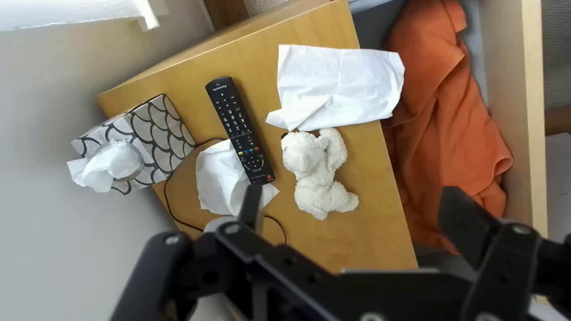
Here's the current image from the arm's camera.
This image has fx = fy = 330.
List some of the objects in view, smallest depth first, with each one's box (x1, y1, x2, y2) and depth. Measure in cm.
1. white tissue: [67, 140, 143, 192]; 46.5 cm
2. patterned tissue box: [71, 94, 195, 195]; 53.7 cm
3. white teddy bear: [281, 128, 359, 220]; 54.4 cm
4. white tissue: [266, 45, 405, 131]; 54.7 cm
5. black remote control: [205, 77, 275, 185]; 55.5 cm
6. white tissue: [196, 140, 279, 216]; 63.1 cm
7. orange cloth: [382, 0, 513, 253]; 73.5 cm

